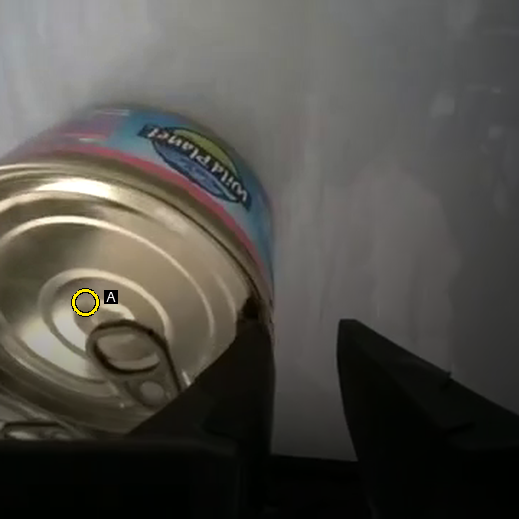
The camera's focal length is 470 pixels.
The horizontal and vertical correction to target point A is two inches left and zero inches up.
